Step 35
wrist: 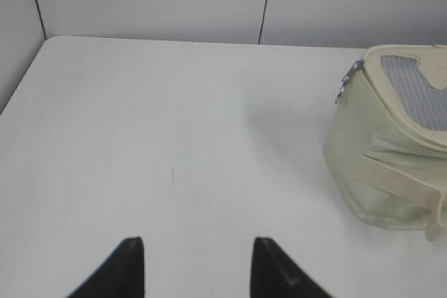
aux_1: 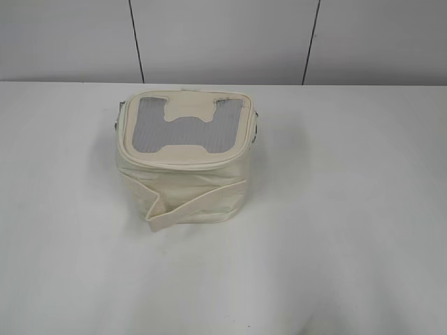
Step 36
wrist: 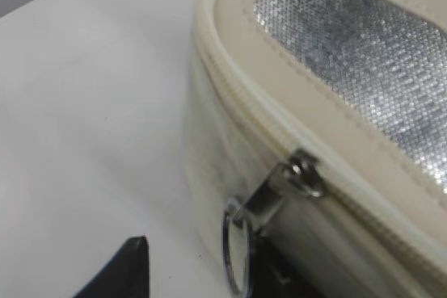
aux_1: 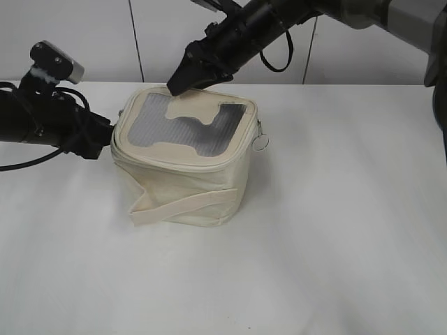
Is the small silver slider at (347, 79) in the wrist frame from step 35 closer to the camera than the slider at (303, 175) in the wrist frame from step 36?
No.
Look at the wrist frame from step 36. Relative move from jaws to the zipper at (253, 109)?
Right by 1.3 centimeters, up by 4.9 centimeters and back by 0.8 centimeters.
